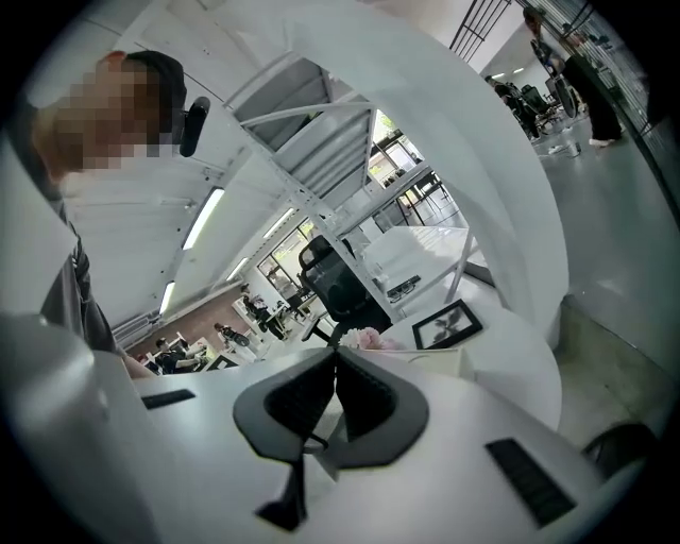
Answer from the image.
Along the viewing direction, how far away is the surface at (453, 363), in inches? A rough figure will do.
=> The camera sees the surface at (453, 363) at a depth of 7 in.
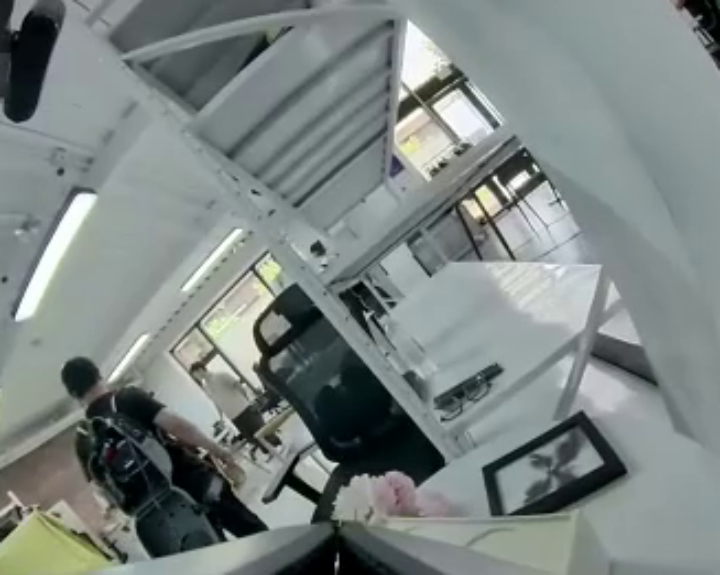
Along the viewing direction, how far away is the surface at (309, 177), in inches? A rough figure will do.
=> The camera sees the surface at (309, 177) at a depth of 55 in.
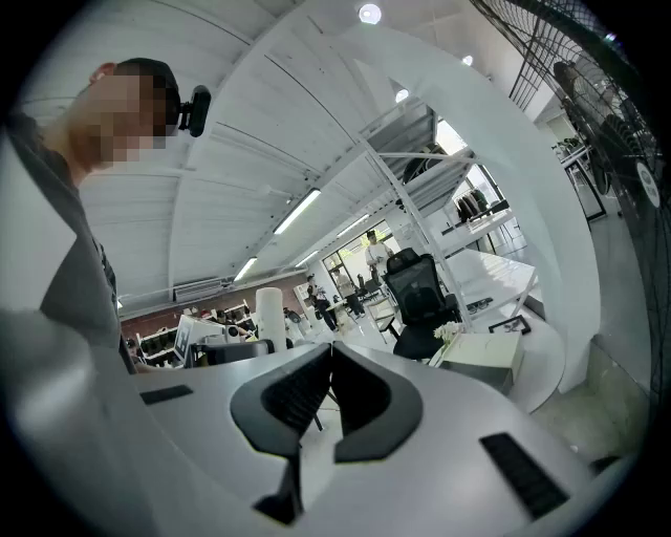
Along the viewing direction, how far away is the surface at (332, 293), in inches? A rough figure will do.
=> The camera sees the surface at (332, 293) at a depth of 190 in.
